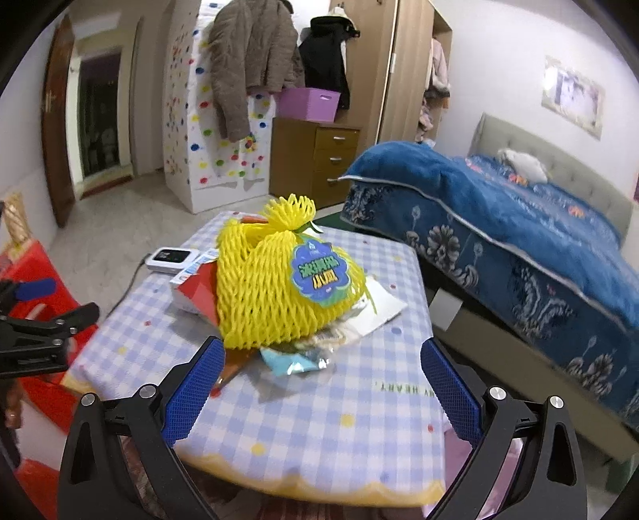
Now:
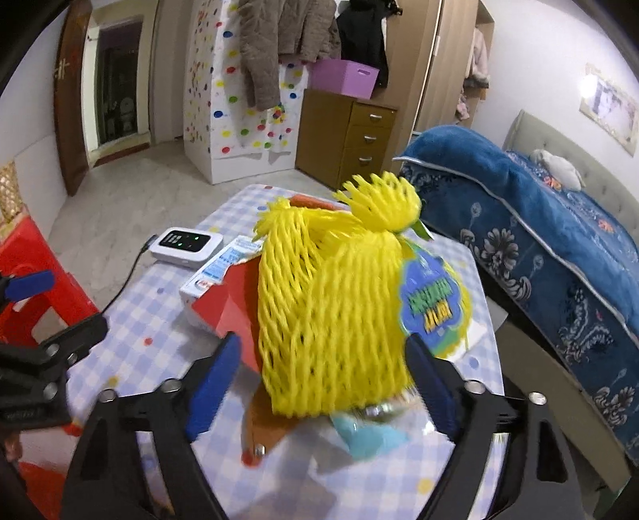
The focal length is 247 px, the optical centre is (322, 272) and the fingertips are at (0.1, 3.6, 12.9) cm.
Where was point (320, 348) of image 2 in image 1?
[247, 300]
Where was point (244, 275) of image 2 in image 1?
[210, 269]
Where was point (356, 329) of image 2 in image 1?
[267, 288]
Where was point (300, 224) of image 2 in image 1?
[240, 233]
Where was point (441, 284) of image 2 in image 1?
[327, 259]
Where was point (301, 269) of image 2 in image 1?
[242, 259]
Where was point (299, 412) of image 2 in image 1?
[239, 344]
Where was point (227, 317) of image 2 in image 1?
[198, 293]
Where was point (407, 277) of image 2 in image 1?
[297, 255]
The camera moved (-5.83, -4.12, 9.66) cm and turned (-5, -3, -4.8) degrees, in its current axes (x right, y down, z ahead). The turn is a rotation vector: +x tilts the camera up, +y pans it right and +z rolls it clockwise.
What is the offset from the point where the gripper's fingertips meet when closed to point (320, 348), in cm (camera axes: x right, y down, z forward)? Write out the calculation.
In image 1: (247, 300)
Lens distortion: small
Without the rotation = (247, 300) rotated by (5, 3, 4.8) degrees = (260, 272)
Disparity in y = 272 − 348 = -76 px
Pixels from centre = 272 − 272 = 0 px
Depth = (focal length × move down − pixels from centre × move ahead) / disparity = (247 × (-4.12) − 0 × 9.66) / (-76) = (-1017.64 − 0) / (-76) = -1017.64 / (-76) = 13.4 cm
Right of the camera ≈ -0.1 cm
Down from the camera ≈ 4.3 cm
From the fingertips = (right, down, depth) − fingertips = (-0.1, 4.3, 13.4) − (0.1, 3.6, 12.9) = (-0.2, 0.7, 0.5) cm
Between the fingers? yes
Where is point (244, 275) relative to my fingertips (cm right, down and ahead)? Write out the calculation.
In image 1: (210, 269)
Lens distortion: small
Without the rotation = (210, 269) rotated by (5, 3, 4.8) degrees = (226, 239)
Disparity in y = 239 − 275 = -36 px
Pixels from centre = 239 − 272 = -33 px
Depth = (focal length × move down − pixels from centre × move ahead) / disparity = (247 × (-4.12) − (-33) × 9.66) / (-36) = (-1017.64 − (-318.78)) / (-36) = -698.86 / (-36) = 19.4 cm
Right of the camera ≈ -6.4 cm
Down from the camera ≈ 0.2 cm
From the fingertips = (right, down, depth) − fingertips = (-6.4, 0.2, 19.4) − (0.1, 3.6, 12.9) = (-6.5, -3.4, 6.5) cm
Between the fingers? no
